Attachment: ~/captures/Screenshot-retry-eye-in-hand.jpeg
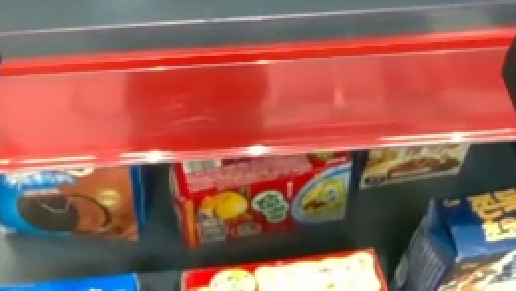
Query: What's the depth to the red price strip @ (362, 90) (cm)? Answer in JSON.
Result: {"value_cm": 22.2}
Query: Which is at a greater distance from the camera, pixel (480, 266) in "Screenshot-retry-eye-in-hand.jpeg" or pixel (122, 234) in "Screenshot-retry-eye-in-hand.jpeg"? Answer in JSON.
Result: {"value": "pixel (122, 234) in \"Screenshot-retry-eye-in-hand.jpeg\""}
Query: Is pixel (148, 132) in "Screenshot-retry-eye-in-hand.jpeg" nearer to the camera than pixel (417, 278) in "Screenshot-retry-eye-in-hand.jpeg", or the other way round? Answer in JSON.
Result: {"value": "pixel (148, 132) in \"Screenshot-retry-eye-in-hand.jpeg\""}
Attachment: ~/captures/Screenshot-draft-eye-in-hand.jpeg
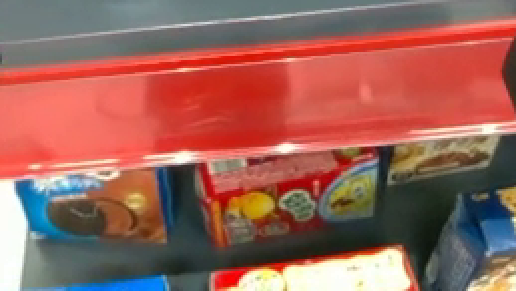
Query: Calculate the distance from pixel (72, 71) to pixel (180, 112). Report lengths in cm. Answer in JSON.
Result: {"value_cm": 3.9}
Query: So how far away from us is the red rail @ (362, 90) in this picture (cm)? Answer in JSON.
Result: {"value_cm": 22.2}
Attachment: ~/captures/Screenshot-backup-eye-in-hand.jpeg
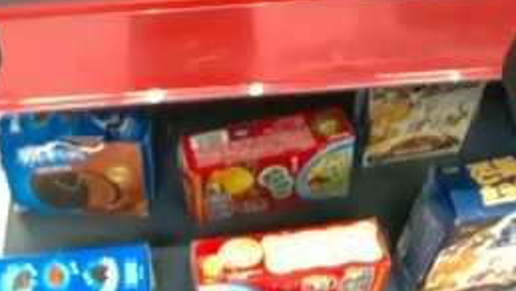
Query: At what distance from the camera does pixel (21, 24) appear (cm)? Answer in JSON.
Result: {"value_cm": 22.4}
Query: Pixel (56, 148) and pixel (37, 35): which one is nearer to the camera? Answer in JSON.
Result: {"value": "pixel (37, 35)"}
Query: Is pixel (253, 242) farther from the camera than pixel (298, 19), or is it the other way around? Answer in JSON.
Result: {"value": "pixel (253, 242)"}
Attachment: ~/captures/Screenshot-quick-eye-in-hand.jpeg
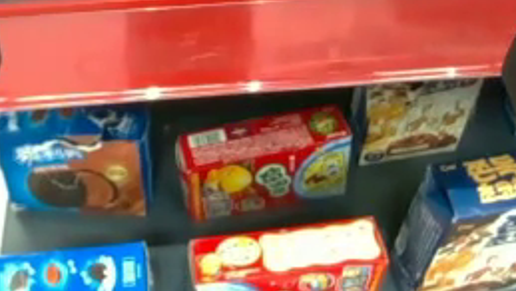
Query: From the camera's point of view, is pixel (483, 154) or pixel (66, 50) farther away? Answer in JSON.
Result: {"value": "pixel (483, 154)"}
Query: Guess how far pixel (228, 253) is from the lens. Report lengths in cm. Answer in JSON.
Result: {"value_cm": 51.2}
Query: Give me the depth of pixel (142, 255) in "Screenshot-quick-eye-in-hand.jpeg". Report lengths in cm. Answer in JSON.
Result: {"value_cm": 50.1}
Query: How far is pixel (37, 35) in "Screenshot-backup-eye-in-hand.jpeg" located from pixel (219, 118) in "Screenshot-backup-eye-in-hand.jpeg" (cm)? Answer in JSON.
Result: {"value_cm": 36.4}
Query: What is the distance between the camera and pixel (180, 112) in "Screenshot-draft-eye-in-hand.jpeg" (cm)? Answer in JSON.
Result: {"value_cm": 21.9}
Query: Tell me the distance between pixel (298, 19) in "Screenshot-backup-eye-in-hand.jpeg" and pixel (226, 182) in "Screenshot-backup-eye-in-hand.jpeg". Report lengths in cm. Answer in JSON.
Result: {"value_cm": 35.0}
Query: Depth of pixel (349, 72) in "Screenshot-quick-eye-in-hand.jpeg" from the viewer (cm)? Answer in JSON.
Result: {"value_cm": 24.8}
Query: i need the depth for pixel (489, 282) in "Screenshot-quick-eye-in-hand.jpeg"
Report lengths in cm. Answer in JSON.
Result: {"value_cm": 56.8}
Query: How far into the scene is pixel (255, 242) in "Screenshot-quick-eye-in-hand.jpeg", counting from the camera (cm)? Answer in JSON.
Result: {"value_cm": 51.8}
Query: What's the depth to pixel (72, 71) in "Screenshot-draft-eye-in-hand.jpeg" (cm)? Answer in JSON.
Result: {"value_cm": 21.0}
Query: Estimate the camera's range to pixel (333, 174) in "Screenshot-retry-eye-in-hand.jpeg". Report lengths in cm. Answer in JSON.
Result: {"value_cm": 55.8}
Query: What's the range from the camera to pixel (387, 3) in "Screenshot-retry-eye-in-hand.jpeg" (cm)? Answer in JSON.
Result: {"value_cm": 21.8}
